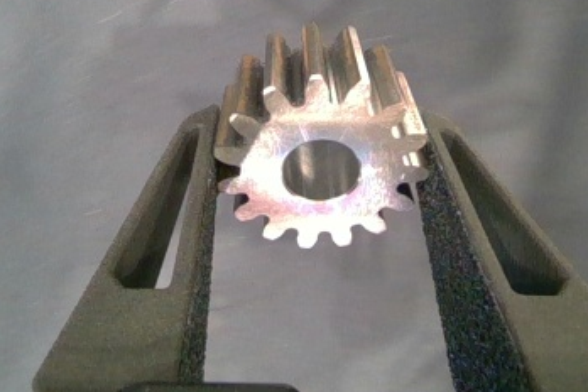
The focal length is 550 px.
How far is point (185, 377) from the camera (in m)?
0.069
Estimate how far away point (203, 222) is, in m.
0.090
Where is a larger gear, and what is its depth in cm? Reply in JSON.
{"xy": [320, 132], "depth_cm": 9.9}
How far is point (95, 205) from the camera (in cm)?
21.1
